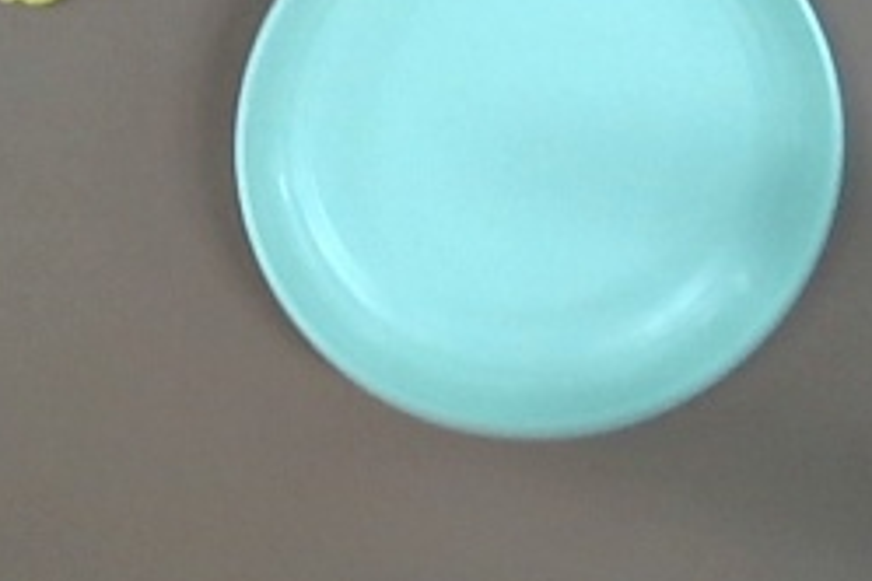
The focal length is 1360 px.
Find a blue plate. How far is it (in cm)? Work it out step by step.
Position in the image: (544, 124)
Edge pixels: (239, 143), (842, 143)
Size in the image = 842 − 239 = 603 px
Real size ≈ 19.7 cm
Depth = focal length × real size ÷ size in the image = 1360 × 19.7 ÷ 603 = 44.4 cm
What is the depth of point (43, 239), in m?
0.484
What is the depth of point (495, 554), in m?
0.515
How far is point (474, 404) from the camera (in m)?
0.479
